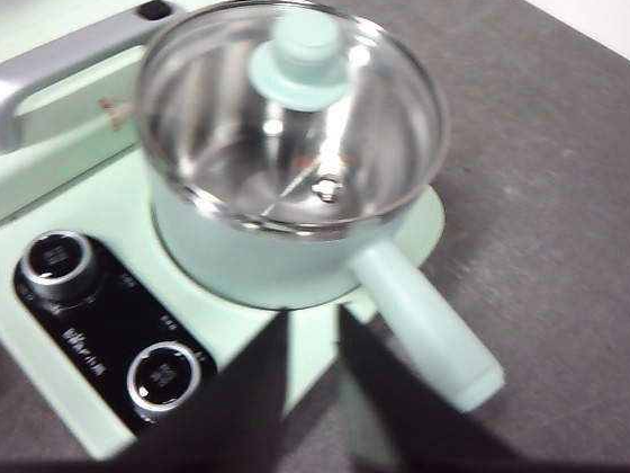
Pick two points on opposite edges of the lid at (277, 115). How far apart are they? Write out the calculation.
Physical size ≈ 15.4 cm
Edges: (136, 97), (445, 137)
Size in the image = √((445 − 136)² + (137 − 97)²) = 312 px
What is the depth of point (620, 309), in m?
0.390
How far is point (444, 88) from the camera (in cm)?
50.8
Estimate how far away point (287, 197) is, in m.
0.316
